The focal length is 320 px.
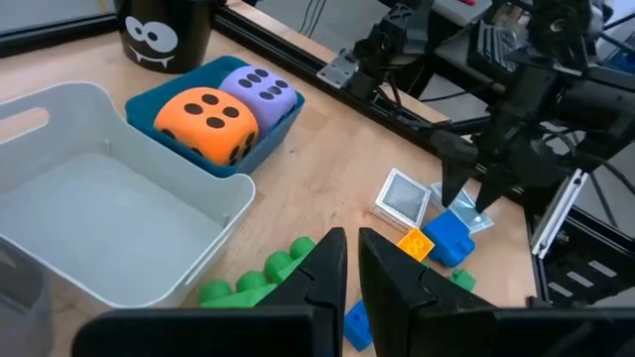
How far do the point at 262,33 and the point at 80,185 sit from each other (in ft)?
1.47

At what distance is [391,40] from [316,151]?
21.4 cm

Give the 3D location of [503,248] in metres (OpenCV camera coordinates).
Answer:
(0.273, 0.098, 0.476)

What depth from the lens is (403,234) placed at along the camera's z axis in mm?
418

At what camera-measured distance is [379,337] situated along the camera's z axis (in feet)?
0.27

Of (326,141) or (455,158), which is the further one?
(326,141)

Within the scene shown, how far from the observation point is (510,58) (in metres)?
0.40

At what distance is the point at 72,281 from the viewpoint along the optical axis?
174 millimetres

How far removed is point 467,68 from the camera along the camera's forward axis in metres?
0.81

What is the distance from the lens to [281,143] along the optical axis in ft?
1.47

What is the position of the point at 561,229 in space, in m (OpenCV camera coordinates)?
(0.434, 0.085, 0.573)

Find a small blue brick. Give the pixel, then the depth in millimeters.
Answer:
[356, 324], 289 millimeters

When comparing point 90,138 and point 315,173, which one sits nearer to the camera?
point 90,138

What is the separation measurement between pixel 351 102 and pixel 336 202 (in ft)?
0.80

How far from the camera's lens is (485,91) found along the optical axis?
0.80 m

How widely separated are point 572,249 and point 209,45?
2.450ft

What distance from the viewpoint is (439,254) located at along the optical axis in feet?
1.29

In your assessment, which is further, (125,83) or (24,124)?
(125,83)
